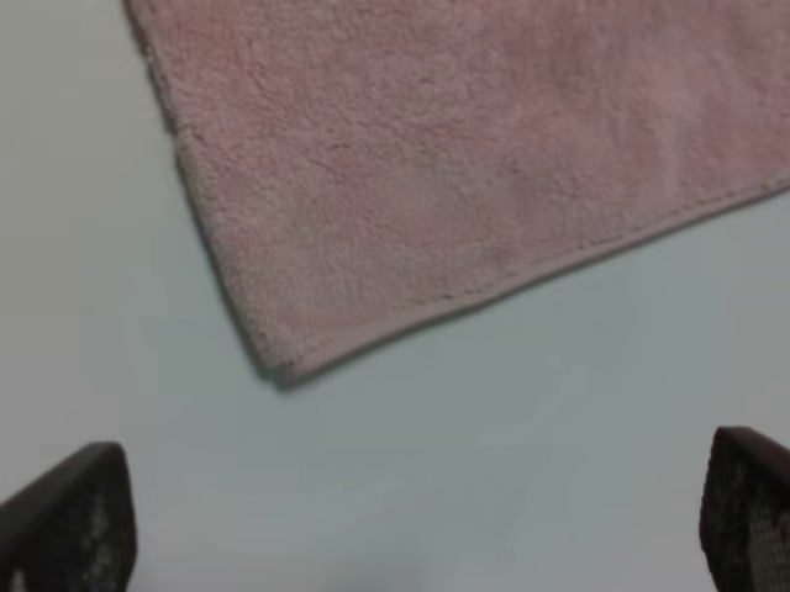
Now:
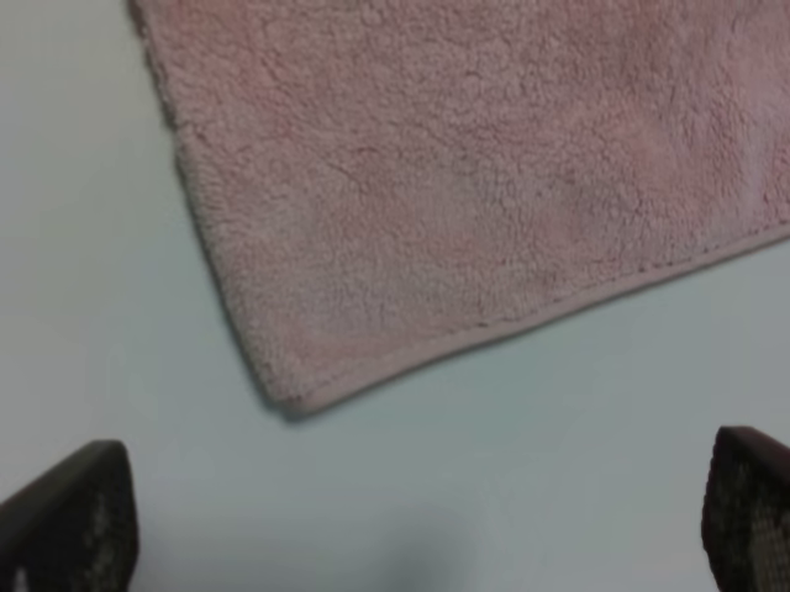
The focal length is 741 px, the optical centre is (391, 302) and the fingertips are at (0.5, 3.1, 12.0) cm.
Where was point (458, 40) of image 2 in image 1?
[414, 52]
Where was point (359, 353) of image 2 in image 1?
[342, 323]
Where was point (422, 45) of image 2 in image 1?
[383, 57]
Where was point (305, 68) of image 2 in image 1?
[285, 78]
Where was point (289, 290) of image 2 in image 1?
[279, 268]
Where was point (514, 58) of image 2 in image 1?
[461, 67]
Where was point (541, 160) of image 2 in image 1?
[489, 153]
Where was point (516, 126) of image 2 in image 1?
[466, 124]
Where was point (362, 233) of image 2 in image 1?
[340, 218]
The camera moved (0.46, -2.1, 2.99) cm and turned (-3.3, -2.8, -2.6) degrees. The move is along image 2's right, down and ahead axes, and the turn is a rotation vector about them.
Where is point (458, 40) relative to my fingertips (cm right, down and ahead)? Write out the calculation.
Match in image 1: (414, 52)
Lens distortion: small
Corrected for the turn = (414, 52) rotated by (3.3, 2.8, 2.6) degrees = (464, 5)
Parallax in y = 5 - 40 = -35 px
Pixels from centre = 5 - 302 = -297 px
Depth = (focal length * move down - pixels from centre * move ahead) / parallax = (741 * (-2.1) - (-297) * 2.99) / (-35) = (-1556.1 - (-888.03)) / (-35) = -668.07 / (-35) = 19.1 cm
Right of the camera = (x - centre x) * depth / focal length = (458 - 391) * 19.1 / 741 = 1.7 cm
Down from the camera = (y - centre y) * depth / focal length = (40 - 302) * 19.1 / 741 = -6.8 cm
From the fingertips = (right, down, depth) - fingertips = (1.7, -6.8, 19.1) - (0.5, 3.1, 12.0) = (1.2, -9.9, 7.1) cm
Between the fingers? no
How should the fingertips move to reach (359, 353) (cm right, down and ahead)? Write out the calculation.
Match in image 1: (342, 323)
Lens distortion: small
Corrected for the turn = (342, 323) rotated by (3.3, 2.8, 2.6) degrees = (378, 279)
Parallax in y = 279 - 353 = -74 px
Pixels from centre = 279 - 302 = -23 px
Depth = (focal length * move down - pixels from centre * move ahead) / parallax = (741 * (-2.1) - (-23) * 2.99) / (-74) = (-1556.1 - (-68.77)) / (-74) = -1487.33 / (-74) = 20.1 cm
Right of the camera = (x - centre x) * depth / focal length = (359 - 391) * 20.1 / 741 = -0.9 cm
Down from the camera = (y - centre y) * depth / focal length = (353 - 302) * 20.1 / 741 = 1.4 cm
From the fingertips = (right, down, depth) - fingertips = (-0.9, 1.4, 20.1) - (0.5, 3.1, 12.0) = (-1.4, -1.7, 8.1) cm
Between the fingers? no
